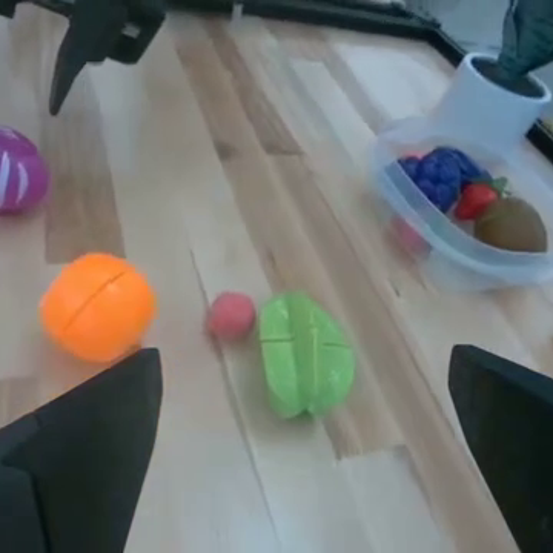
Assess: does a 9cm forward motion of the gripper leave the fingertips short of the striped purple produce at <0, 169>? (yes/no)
Yes.
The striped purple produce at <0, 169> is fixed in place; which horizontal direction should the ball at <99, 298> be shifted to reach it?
Left.
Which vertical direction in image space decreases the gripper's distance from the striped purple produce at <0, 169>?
Up.
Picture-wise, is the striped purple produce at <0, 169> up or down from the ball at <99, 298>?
Up.
